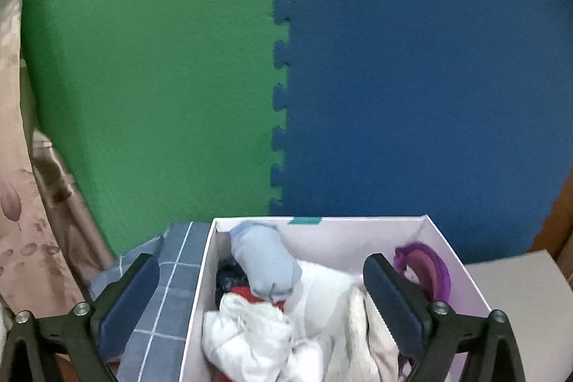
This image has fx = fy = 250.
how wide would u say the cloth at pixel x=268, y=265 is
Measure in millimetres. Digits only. 46
